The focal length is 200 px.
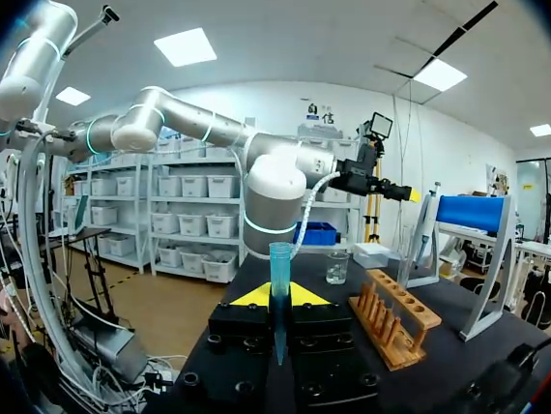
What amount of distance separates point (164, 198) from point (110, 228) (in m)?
1.071

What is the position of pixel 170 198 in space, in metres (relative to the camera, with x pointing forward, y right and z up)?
(2.040, -1.156, 0.094)

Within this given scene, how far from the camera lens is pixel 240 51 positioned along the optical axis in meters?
1.819

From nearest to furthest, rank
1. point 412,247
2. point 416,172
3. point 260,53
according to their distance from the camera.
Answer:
point 412,247 < point 260,53 < point 416,172

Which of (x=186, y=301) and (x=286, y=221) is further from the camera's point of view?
(x=186, y=301)

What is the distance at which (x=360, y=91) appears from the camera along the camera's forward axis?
2.417 metres

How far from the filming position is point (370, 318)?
317 mm

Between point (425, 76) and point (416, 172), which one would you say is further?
point (416, 172)

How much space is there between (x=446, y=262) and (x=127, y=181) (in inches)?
152.07

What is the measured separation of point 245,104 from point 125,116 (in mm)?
2381

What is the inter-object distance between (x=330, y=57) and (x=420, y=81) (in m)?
1.286

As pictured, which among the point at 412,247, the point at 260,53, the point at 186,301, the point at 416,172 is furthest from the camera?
the point at 416,172

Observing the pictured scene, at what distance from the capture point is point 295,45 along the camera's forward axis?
5.578 feet

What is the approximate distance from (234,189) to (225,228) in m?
0.427

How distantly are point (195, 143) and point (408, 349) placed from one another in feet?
7.471

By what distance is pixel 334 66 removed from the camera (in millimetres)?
1999

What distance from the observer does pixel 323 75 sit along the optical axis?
2253 millimetres

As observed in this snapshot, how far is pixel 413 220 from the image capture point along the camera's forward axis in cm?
247.2

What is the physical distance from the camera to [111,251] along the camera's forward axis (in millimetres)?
2177

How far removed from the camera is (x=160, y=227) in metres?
2.052

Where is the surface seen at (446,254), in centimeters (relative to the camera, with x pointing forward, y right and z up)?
(228.4, 265.1, -73.7)

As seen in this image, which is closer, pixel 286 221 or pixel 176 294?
pixel 286 221

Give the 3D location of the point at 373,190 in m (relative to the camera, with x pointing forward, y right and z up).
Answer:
(0.384, 0.201, 0.035)
